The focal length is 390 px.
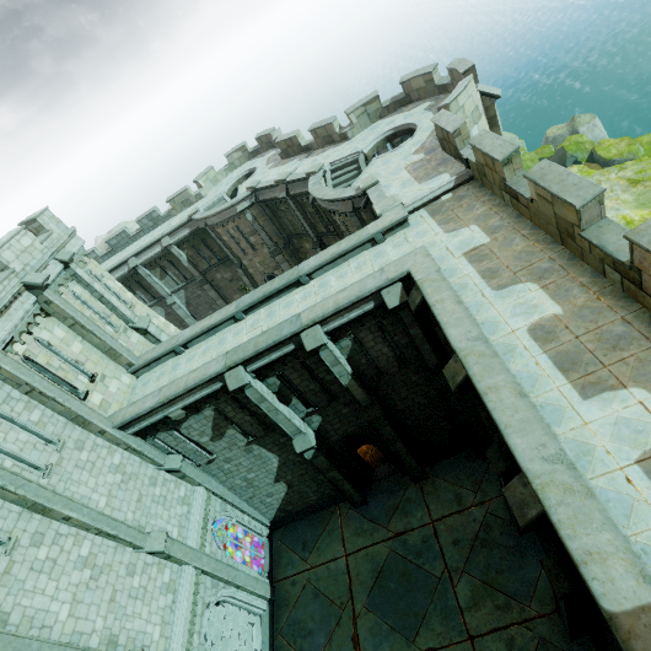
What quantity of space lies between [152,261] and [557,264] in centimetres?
3201

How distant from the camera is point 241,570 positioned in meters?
17.3

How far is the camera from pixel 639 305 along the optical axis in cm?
828

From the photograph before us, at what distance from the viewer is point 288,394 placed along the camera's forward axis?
1569 centimetres

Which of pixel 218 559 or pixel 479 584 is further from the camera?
pixel 218 559

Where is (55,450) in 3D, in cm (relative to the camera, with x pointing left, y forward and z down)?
(898, 1340, 412)

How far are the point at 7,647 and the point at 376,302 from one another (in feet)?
42.5

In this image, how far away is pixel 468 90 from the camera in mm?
17191

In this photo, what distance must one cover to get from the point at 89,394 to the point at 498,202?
16.8 metres

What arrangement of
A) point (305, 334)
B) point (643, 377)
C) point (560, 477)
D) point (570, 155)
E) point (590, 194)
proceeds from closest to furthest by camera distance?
point (560, 477), point (643, 377), point (590, 194), point (305, 334), point (570, 155)

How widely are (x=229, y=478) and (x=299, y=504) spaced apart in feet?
13.2

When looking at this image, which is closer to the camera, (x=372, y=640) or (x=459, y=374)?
(x=459, y=374)

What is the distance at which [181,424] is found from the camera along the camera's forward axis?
16.0 m

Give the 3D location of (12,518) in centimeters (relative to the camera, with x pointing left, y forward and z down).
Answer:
(884, 1145, 544)

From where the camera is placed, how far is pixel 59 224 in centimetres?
1805

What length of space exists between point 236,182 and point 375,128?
1471 cm

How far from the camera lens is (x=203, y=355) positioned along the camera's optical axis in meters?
16.5

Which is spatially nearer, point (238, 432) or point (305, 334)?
point (305, 334)

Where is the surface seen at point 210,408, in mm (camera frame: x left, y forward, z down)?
(4509, 15653, 3224)

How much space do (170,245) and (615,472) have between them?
32869mm

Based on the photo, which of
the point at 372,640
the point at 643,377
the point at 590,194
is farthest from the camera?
the point at 372,640

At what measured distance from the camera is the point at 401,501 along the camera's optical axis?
723 inches

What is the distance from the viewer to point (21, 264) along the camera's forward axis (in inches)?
601
